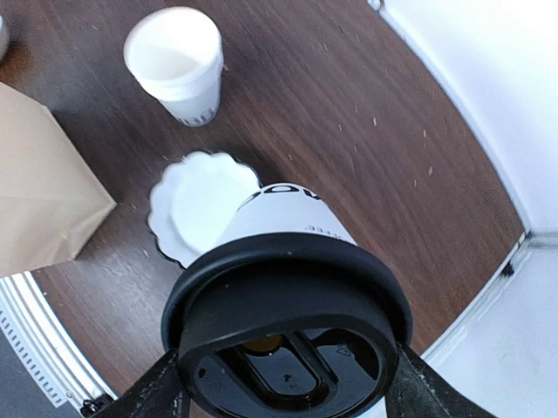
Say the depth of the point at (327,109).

~0.392 meters.

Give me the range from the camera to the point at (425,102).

~0.416 meters.

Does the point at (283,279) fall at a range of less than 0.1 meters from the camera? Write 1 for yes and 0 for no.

1

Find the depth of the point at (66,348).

~0.315 meters.

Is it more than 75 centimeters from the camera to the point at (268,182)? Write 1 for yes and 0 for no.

0

